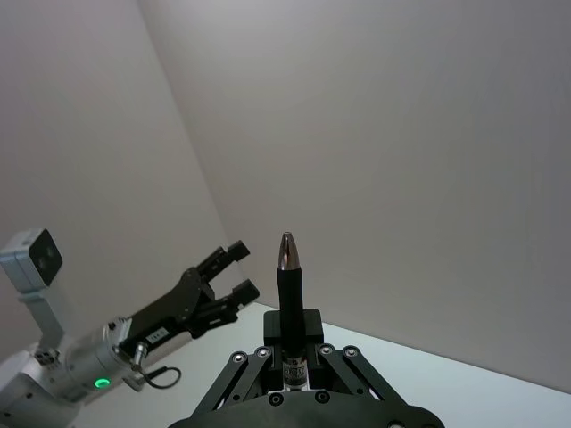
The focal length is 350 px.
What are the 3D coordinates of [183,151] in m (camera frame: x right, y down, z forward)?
(-0.274, -0.173, 0.960)

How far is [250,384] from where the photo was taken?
0.12m

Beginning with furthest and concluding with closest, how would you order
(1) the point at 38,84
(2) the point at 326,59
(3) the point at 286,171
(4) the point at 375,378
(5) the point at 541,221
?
(1) the point at 38,84 → (3) the point at 286,171 → (2) the point at 326,59 → (5) the point at 541,221 → (4) the point at 375,378

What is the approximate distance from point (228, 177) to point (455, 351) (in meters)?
0.60

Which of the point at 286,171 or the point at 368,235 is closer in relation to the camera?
the point at 368,235

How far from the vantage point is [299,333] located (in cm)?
14.5

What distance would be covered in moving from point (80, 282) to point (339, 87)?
2.323 ft

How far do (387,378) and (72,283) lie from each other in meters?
0.69

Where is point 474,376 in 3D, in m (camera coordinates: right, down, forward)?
(0.273, 0.233, 0.498)

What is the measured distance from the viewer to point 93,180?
0.82m

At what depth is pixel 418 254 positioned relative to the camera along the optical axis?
51.0 cm

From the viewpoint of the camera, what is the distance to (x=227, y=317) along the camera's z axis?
0.32 m

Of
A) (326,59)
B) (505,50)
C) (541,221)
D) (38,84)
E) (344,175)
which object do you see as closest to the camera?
(505,50)

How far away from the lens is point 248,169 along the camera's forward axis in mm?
776

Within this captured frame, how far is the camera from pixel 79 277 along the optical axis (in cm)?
80.0

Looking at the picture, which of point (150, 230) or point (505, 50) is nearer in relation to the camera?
point (505, 50)

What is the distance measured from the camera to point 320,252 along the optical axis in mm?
691

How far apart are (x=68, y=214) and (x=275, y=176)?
0.49 meters

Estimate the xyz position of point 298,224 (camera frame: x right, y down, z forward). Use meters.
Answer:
(0.030, 0.020, 0.709)

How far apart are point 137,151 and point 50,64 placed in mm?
256

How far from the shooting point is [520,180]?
366 mm

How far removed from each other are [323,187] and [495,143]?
0.29 meters

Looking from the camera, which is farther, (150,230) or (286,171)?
(150,230)
